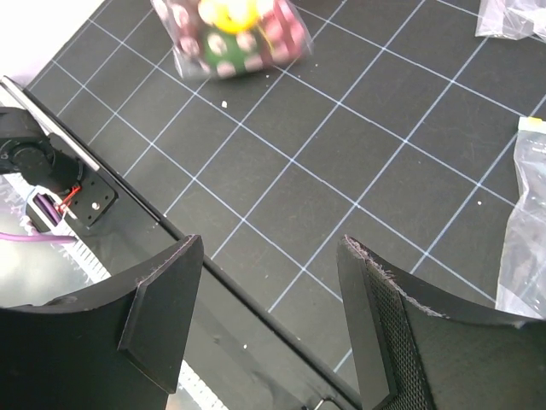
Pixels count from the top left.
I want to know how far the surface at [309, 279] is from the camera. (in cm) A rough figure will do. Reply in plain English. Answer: The depth of the surface at [309, 279] is 43 cm.
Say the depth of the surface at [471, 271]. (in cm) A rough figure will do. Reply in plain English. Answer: In this image, the depth of the surface at [471, 271] is roughly 39 cm.
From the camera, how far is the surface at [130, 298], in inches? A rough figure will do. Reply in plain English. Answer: Measured from the camera, the surface at [130, 298] is 3 in away.
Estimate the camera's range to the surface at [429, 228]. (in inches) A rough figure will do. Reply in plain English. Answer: From the viewpoint of this photo, the surface at [429, 228] is 16 in away.
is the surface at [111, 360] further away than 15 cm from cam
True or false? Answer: False.
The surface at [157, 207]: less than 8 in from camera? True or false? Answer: False.
